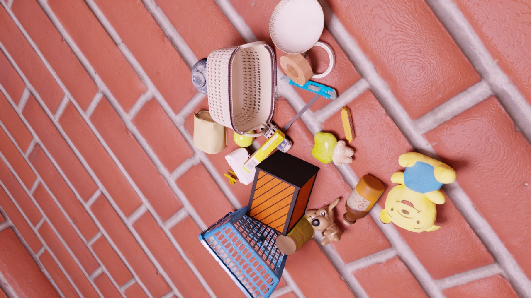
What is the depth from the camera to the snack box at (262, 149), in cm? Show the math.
Opposite edges: (283, 132), (245, 170)
Actual span parallel to the image plane ≈ 15.2 cm
Span in pixels = sqrt((283 - 245)^2 + (170 - 132)^2) = 54 px
Focal length ≈ 380 px
Depth = focal length * actual span / span in pixels = 380 * 15.2 / 54 = 107.0 cm
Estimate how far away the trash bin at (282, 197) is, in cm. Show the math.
Opposite edges: (291, 155), (268, 226)
Actual span parallel to the image plane ≈ 22.0 cm
Span in pixels = sqrt((291 - 268)^2 + (226 - 155)^2) = 75 px
Depth = focal length * actual span / span in pixels = 380 * 22.0 / 75 = 111.5 cm
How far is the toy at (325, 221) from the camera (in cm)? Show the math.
Opposite edges: (323, 206), (337, 241)
Actual span parallel to the image plane ≈ 11.0 cm
Span in pixels = sqrt((337 - 323)^2 + (241 - 206)^2) = 38 px
Depth = focal length * actual span / span in pixels = 380 * 11.0 / 38 = 110.0 cm
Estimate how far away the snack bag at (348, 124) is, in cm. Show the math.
Opposite edges: (344, 106), (351, 141)
Actual span parallel to the image plane ≈ 9.6 cm
Span in pixels = sqrt((351 - 344)^2 + (141 - 106)^2) = 36 px
Depth = focal length * actual span / span in pixels = 380 * 9.6 / 36 = 101.3 cm
